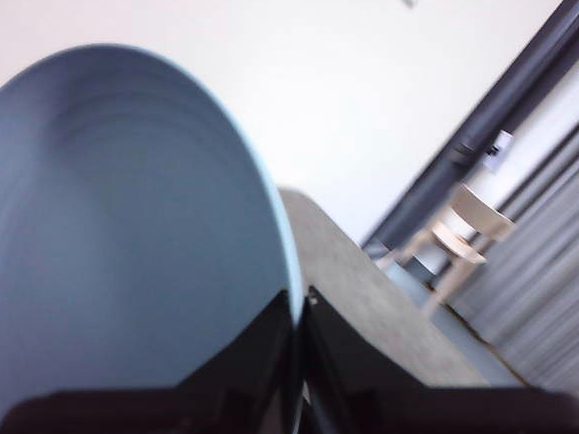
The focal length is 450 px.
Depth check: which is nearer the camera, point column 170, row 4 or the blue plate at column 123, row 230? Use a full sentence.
Looking at point column 170, row 4 and the blue plate at column 123, row 230, the camera sits closer to the blue plate at column 123, row 230.
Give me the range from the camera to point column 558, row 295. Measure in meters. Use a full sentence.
Measured from the camera, point column 558, row 295 is 2.943 m away.
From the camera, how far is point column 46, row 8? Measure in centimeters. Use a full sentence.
The camera sees point column 46, row 8 at a depth of 49.9 cm.
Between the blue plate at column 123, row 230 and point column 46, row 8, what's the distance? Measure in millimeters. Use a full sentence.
The 3D distance between the blue plate at column 123, row 230 and point column 46, row 8 comes to 436 mm.
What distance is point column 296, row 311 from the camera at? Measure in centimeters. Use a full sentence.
The estimated depth of point column 296, row 311 from the camera is 11.6 cm.
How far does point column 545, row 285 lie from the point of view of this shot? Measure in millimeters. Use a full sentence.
The estimated depth of point column 545, row 285 from the camera is 2971 mm.
